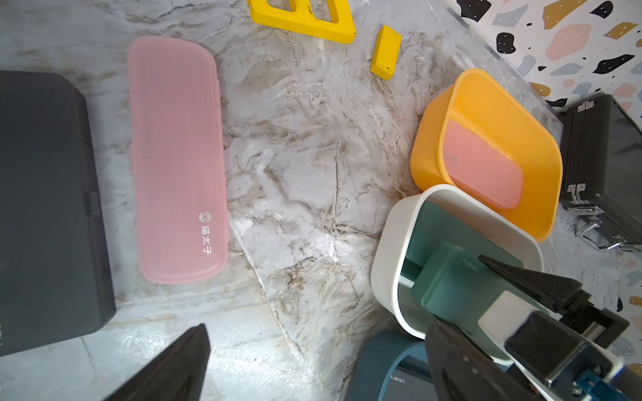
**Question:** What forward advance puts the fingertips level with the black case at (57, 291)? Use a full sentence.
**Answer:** The forward distance from the fingertips along the gripper's pointing direction to the black case at (57, 291) is 6.4 centimeters.

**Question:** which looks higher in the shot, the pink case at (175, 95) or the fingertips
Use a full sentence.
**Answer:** In the shot, the pink case at (175, 95) appears higher than the fingertips.

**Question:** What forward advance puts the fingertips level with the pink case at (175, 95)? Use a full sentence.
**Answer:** The forward distance from the fingertips along the gripper's pointing direction to the pink case at (175, 95) is 17.3 centimeters.

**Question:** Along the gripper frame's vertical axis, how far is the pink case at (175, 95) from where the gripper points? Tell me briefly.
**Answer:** It's 8.1 centimeters up in the gripper's frame.

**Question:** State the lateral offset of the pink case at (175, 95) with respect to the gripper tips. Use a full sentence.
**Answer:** Compared with the fingertips, the pink case at (175, 95) sits off to the side by 13.5 centimeters left.

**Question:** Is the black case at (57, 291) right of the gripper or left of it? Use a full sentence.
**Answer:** The side of the gripper that the black case at (57, 291) is on is the left.

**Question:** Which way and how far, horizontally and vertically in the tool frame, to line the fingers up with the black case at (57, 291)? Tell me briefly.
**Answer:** Shift 19.9 centimeters left and 4.2 centimeters down.

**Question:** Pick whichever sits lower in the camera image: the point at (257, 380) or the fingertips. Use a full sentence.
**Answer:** The point at (257, 380) is lower in the camera image.

